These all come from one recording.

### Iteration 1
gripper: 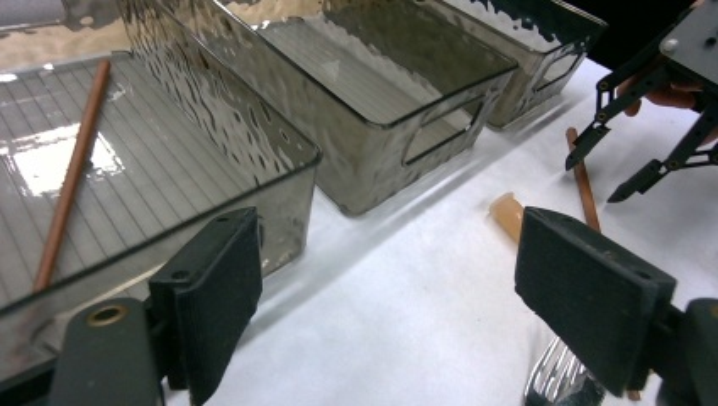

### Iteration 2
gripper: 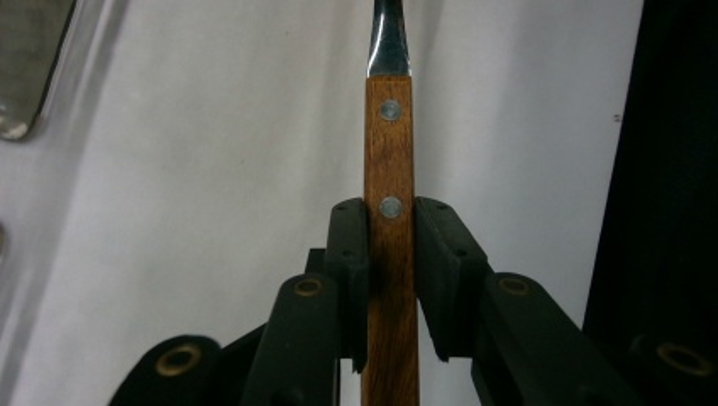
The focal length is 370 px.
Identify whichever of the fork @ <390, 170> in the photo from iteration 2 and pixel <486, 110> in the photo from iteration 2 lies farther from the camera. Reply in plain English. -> Pixel <486, 110> in the photo from iteration 2 is more distant.
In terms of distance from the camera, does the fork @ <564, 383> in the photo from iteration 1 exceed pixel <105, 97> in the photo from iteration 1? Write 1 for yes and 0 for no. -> 0
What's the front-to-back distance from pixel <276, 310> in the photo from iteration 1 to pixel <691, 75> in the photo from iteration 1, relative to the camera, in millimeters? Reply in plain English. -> Approximately 43 mm.
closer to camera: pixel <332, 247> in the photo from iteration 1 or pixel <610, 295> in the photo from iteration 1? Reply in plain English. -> Closer: pixel <610, 295> in the photo from iteration 1
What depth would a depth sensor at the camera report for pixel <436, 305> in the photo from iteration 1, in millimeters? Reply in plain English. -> It's 211 mm away.
